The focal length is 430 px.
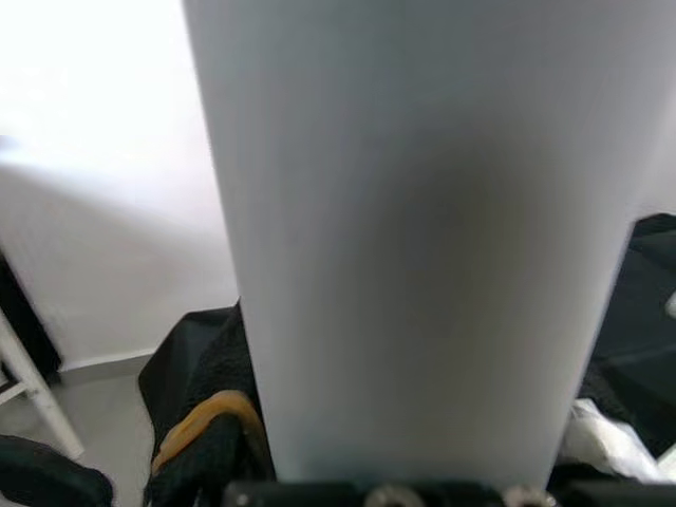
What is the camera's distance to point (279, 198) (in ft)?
0.166

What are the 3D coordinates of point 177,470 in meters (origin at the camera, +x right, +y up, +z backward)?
(-0.025, -0.035, -0.065)

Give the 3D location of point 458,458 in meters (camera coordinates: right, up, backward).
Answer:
(0.018, -0.032, -0.064)

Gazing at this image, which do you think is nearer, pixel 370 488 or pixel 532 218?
pixel 532 218

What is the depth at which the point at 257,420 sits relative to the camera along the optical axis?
0.069 m

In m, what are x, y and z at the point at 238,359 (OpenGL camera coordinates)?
(-0.017, -0.019, -0.072)

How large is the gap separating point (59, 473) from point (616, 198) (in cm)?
25.1

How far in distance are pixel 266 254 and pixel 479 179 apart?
0.028 meters

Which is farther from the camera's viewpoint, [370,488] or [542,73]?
[370,488]

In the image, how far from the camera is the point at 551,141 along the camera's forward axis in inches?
1.67

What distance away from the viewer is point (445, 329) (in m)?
0.052

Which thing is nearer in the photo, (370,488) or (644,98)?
(644,98)

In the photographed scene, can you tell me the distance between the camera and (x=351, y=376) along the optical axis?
5.8cm

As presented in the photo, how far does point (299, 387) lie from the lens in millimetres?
63

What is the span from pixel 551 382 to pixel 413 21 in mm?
51

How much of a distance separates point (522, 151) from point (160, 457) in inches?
2.70

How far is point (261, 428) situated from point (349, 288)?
0.109 feet

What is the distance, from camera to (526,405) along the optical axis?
6.1 centimetres

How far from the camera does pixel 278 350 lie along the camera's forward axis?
63 millimetres

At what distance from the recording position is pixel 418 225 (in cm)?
4.6
